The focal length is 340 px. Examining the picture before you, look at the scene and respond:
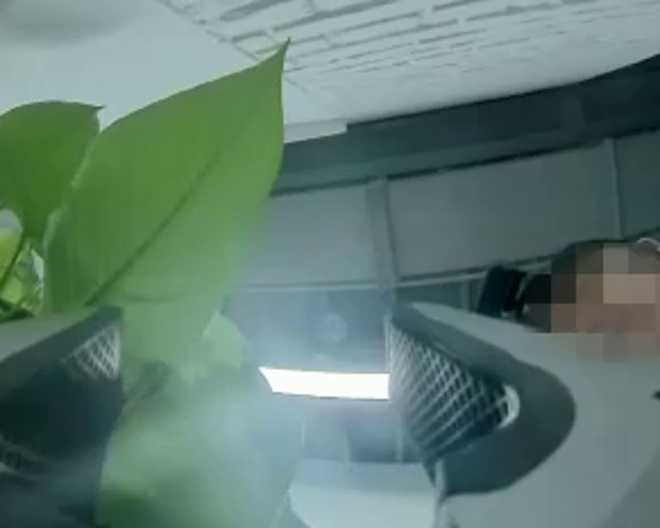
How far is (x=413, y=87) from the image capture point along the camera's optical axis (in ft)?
3.24

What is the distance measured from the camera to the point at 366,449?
3.01 m

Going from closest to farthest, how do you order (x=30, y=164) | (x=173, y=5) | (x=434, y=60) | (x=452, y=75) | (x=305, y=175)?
1. (x=30, y=164)
2. (x=173, y=5)
3. (x=434, y=60)
4. (x=452, y=75)
5. (x=305, y=175)

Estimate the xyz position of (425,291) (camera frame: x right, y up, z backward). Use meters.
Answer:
(0.667, -0.204, -2.520)

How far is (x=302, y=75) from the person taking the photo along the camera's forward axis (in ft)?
1.93

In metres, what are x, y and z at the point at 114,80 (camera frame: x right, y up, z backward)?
(-0.308, 0.248, -0.375)

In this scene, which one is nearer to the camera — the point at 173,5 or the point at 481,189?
the point at 173,5

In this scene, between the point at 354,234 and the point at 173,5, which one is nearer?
the point at 173,5

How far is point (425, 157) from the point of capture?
7.311ft

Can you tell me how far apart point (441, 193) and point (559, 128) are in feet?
3.27

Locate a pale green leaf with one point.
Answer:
(171, 225)

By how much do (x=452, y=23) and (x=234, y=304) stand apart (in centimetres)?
264.2

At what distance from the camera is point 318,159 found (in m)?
2.35

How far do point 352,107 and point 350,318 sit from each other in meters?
1.71

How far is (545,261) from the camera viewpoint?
78.47 inches

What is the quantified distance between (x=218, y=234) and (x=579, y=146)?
2.39 metres

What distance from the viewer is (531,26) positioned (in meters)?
0.48

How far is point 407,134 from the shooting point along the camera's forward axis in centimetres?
220.4
